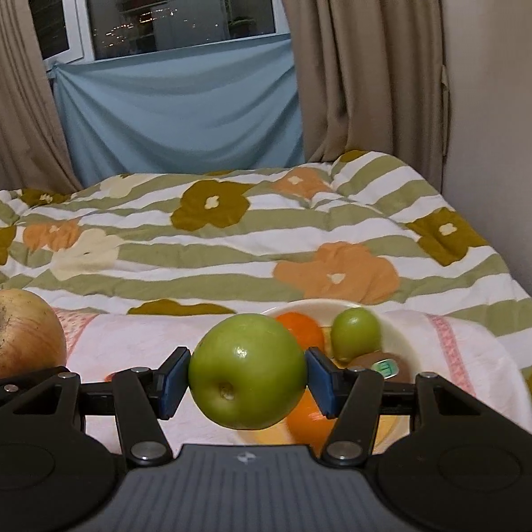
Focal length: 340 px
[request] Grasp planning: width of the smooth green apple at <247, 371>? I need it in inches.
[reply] Approx. 1.9 inches.
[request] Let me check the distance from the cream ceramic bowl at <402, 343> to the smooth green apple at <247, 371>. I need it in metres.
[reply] Approx. 0.248 metres.
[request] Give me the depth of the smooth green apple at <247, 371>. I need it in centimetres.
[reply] Approx. 11.5 centimetres.
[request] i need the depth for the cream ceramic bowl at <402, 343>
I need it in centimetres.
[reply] Approx. 30.4 centimetres.
